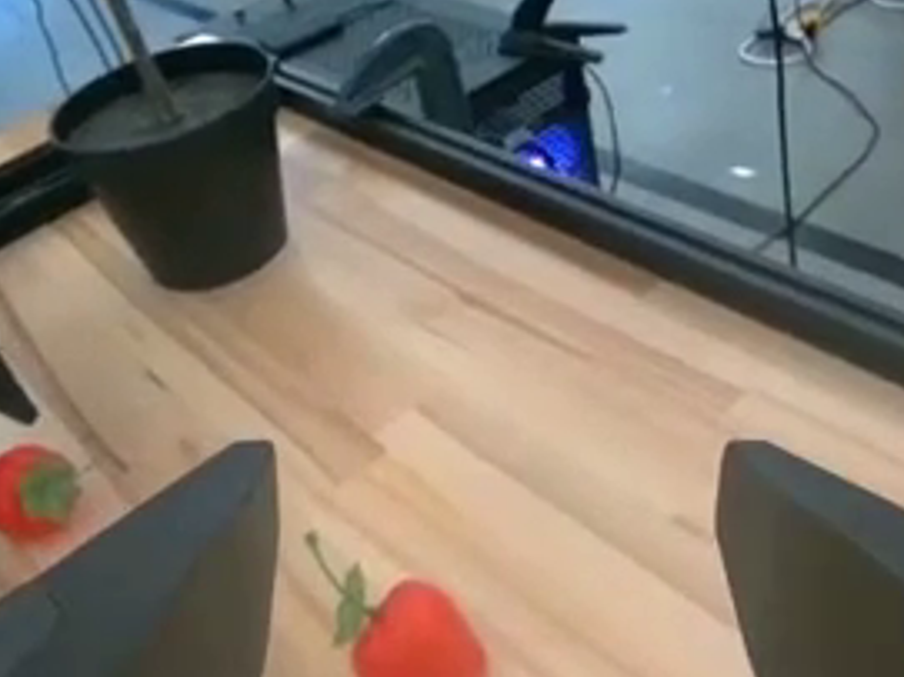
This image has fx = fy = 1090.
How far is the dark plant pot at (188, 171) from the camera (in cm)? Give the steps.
Physical span ~ 10.0 cm
Opposite edges: (114, 217), (274, 103)
Apparent span = sqrt((274 - 114)**2 + (217 - 103)**2) = 196 px
Distance = focal length * physical span / apparent span = 1090 * 10.0 / 196 = 55.6 cm
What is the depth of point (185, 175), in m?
0.53
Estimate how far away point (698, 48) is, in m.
2.59
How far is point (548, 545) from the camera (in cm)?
39.5
